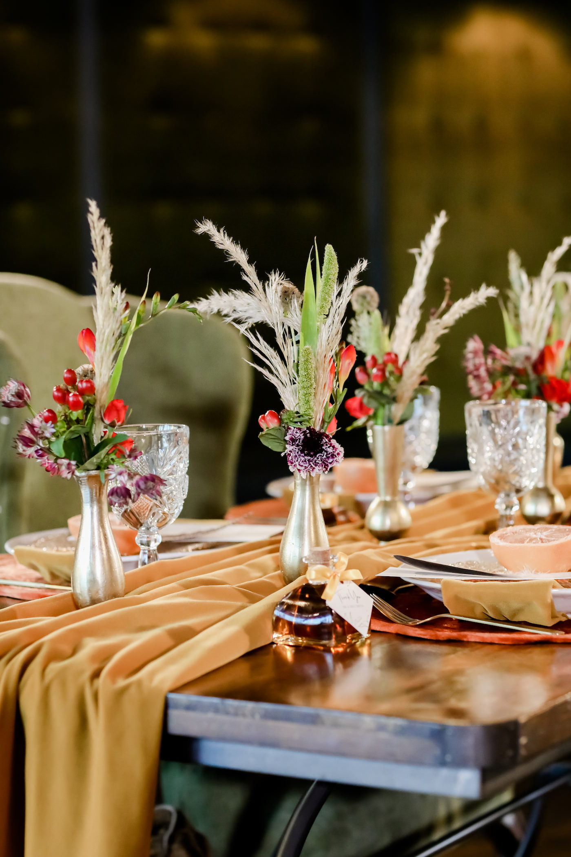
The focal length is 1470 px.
distance from camera to the silver fork ... 1.47 m.
distance from camera to the silver knife at pixel (443,568) ... 1.56 m.
distance from camera to the mustard folded napkin at pixel (503,600) ... 1.45 m.
distance from camera to the gold ribbon bow ... 1.44 m.
distance from camera to the silver metallic vase at pixel (95,547) ... 1.56 m.
distance from camera to the crystal goblet at pixel (166,466) ... 1.70 m.
point (95,362) depth value ... 1.57 m.
